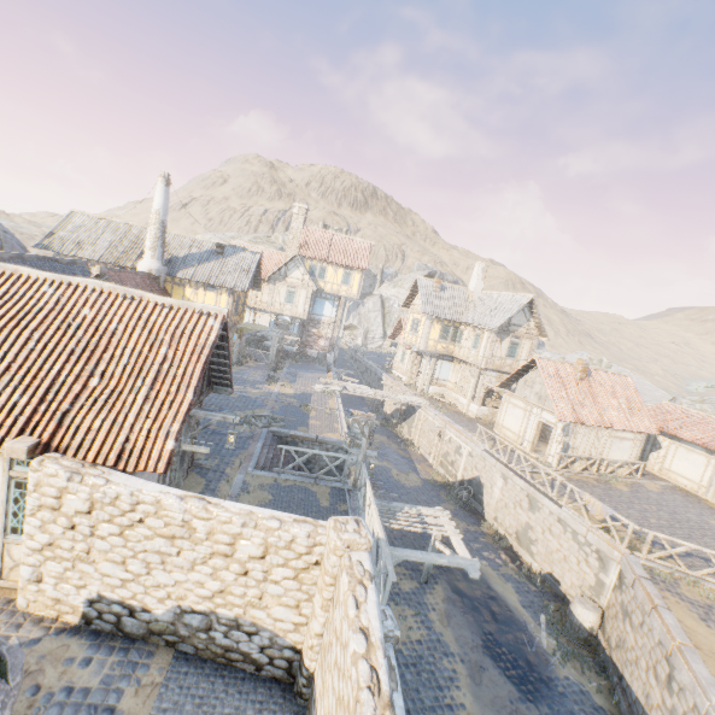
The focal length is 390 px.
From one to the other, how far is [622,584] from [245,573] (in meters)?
14.0

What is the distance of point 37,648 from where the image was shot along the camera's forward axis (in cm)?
662

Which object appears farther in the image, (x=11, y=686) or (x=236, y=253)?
(x=236, y=253)

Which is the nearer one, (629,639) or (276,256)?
(629,639)

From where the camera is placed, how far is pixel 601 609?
567 inches

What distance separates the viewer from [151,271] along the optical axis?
2480cm

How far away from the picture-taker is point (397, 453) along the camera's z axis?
28174 mm

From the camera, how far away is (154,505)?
6.76 metres

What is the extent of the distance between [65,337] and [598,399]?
25.9 metres

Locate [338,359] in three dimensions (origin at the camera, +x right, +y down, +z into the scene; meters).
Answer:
(-2.52, 0.31, 50.09)

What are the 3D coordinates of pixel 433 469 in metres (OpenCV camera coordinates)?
(5.26, 7.77, 26.82)

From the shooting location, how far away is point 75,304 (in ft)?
29.9

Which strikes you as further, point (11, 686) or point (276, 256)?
point (276, 256)

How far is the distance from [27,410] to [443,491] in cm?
2133

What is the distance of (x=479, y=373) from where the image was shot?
30.5 meters

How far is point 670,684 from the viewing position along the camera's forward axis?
1010 cm

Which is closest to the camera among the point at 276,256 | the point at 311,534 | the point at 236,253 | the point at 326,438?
the point at 311,534

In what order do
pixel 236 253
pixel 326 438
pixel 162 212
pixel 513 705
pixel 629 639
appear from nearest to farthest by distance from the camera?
pixel 513 705
pixel 629 639
pixel 326 438
pixel 162 212
pixel 236 253

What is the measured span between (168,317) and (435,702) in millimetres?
12639

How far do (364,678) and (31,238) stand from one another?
96015mm

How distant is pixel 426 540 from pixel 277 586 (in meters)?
13.2

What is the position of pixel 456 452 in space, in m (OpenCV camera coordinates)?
(6.45, 6.22, 25.27)

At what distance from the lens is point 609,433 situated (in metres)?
22.6
